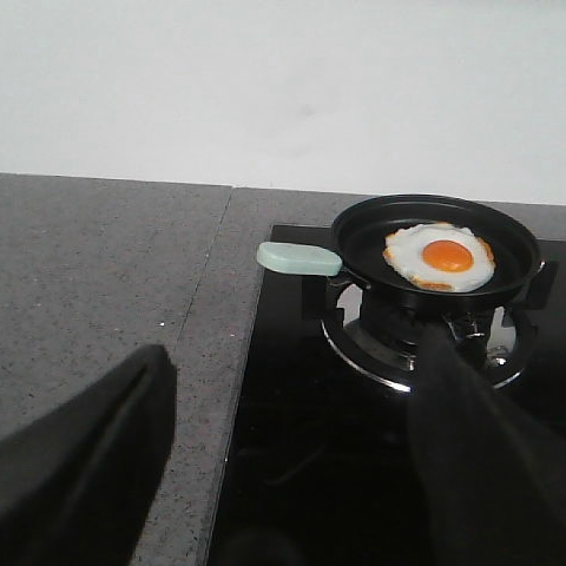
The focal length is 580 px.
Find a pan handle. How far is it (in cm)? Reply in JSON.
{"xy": [277, 256], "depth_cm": 37.9}
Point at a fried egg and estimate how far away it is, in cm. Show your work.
Pixel: (440, 256)
Endpoints: (384, 257), (493, 257)
Size in the image = 493 − 384 = 109 px
Real size ≈ 8.9 cm
Depth = focal length × real size / size in the image = 580 × 8.9 / 109 = 47.4 cm
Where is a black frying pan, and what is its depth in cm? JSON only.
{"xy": [361, 229], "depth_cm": 50.0}
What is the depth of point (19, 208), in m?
0.676
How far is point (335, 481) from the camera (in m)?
0.370
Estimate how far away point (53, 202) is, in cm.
69.1
